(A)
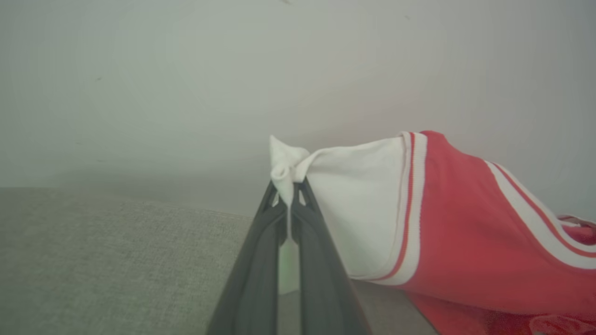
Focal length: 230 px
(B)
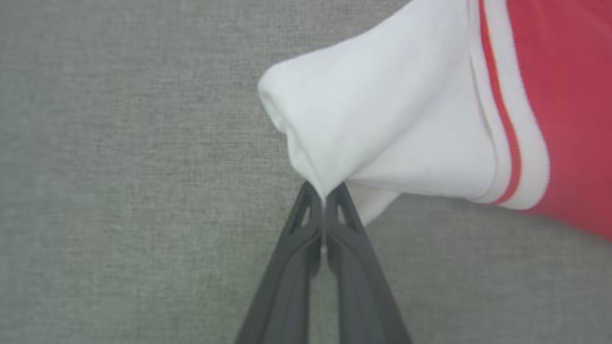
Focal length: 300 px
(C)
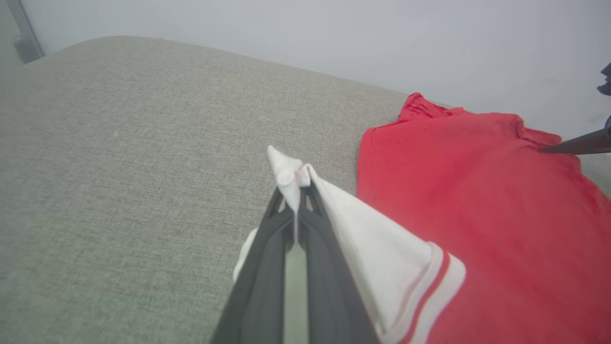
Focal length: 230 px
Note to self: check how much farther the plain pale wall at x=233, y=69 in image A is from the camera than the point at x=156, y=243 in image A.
86 mm
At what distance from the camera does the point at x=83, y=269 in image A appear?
145 mm
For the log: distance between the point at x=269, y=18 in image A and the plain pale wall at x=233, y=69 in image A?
68 mm
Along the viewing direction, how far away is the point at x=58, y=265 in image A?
143 mm
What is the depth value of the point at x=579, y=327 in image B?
116 mm
